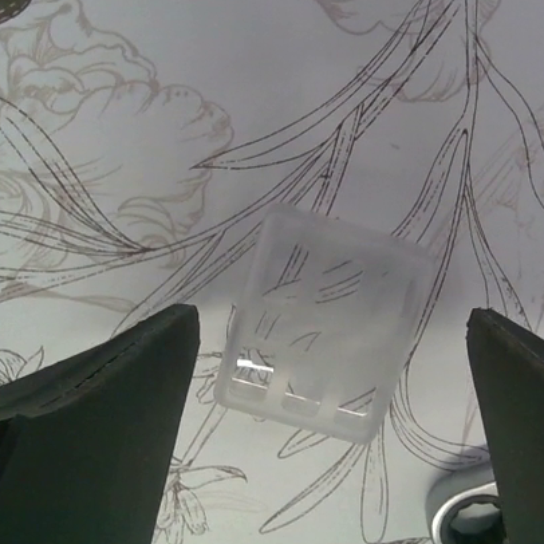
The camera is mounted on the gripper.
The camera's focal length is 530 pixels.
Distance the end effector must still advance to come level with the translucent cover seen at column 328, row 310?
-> 10 mm.
